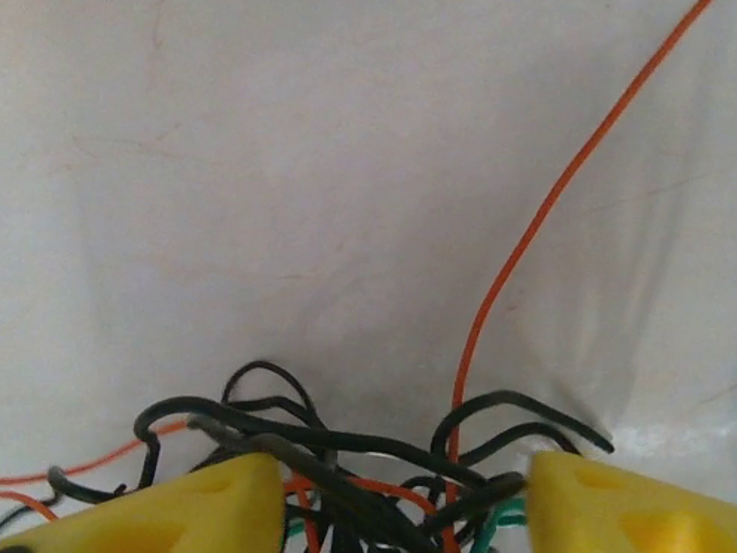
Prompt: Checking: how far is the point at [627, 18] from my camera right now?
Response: 10.8 centimetres

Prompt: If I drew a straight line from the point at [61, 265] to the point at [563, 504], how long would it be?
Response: 14.7 centimetres

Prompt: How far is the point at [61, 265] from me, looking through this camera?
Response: 16.7 centimetres

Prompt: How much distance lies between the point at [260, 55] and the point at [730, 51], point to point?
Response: 9.7 centimetres

